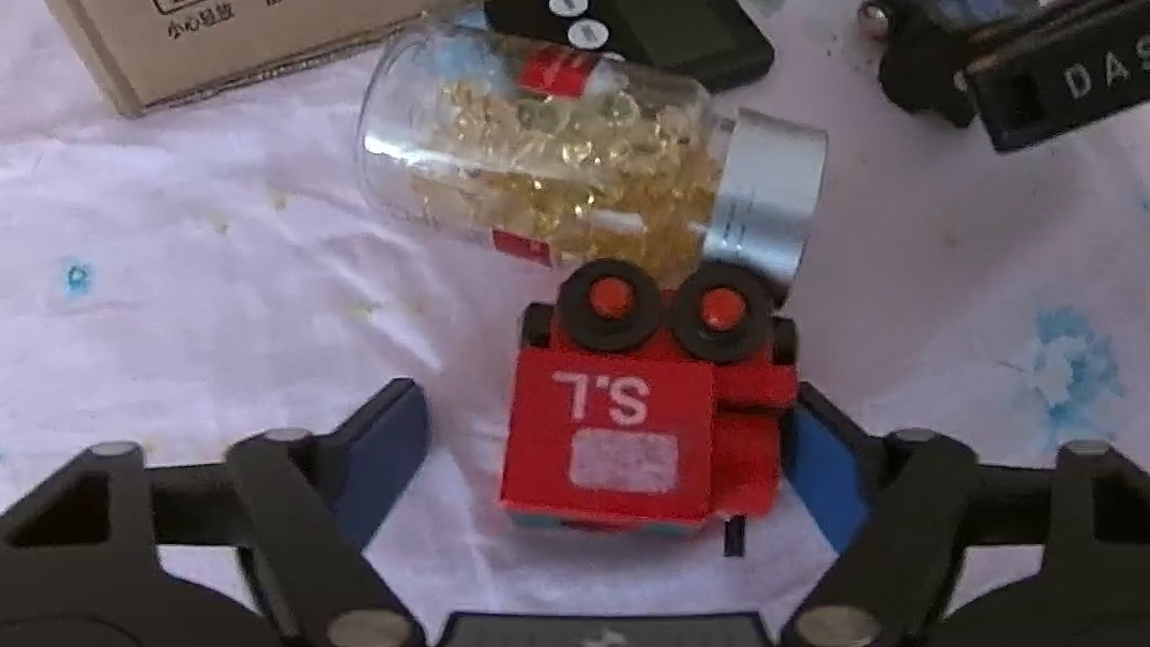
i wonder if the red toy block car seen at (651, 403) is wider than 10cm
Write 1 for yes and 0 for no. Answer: 0
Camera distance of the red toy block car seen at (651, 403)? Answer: 13.0cm
